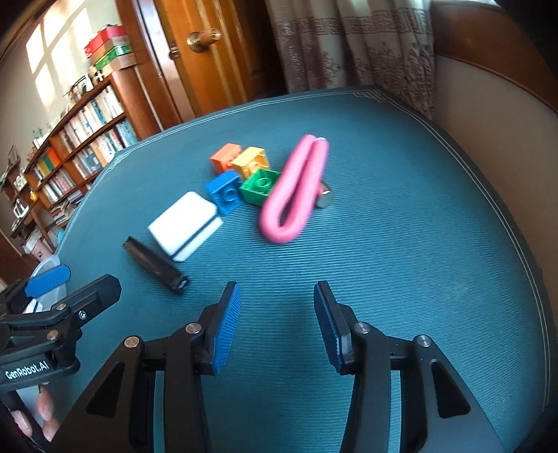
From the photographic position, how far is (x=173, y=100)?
3.263ft

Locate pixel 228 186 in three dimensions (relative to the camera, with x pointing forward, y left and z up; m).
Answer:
(0.190, 0.043, 0.042)

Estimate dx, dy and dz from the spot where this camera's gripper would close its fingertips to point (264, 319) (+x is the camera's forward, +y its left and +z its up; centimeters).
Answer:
(0.4, 0.9, -2.1)

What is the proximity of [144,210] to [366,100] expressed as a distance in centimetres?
42.6

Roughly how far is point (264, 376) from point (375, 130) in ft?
1.012

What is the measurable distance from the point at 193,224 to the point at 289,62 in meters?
0.587

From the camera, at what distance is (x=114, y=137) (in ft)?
3.081

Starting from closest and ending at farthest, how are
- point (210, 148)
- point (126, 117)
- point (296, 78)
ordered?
1. point (210, 148)
2. point (296, 78)
3. point (126, 117)

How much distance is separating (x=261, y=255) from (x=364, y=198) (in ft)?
0.339

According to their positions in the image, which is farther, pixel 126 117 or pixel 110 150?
pixel 110 150

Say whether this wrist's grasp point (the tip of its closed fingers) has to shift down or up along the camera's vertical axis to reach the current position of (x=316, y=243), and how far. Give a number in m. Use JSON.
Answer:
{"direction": "up", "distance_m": 0.028}

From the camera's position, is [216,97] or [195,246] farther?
[216,97]

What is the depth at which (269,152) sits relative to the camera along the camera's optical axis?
0.844 feet

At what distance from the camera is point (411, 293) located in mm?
118

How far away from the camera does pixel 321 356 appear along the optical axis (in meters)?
0.110

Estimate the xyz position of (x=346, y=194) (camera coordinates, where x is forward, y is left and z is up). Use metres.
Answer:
(0.185, -0.064, 0.034)

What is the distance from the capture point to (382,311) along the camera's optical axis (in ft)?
0.384

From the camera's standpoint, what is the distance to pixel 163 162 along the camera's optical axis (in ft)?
1.067

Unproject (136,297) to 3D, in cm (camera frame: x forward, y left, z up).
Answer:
(16.3, 13.0, -6.1)

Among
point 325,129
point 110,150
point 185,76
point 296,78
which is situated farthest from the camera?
point 110,150

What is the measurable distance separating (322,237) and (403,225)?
0.069 metres

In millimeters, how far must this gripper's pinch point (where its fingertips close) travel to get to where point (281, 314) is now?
18

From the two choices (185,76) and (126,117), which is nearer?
(185,76)

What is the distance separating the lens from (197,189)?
0.792ft

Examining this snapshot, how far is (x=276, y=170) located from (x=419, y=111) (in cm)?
30.3

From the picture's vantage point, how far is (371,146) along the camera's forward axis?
22.6 cm

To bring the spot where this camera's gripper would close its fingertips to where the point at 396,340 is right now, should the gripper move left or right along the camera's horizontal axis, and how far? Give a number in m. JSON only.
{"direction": "right", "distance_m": 0.047}
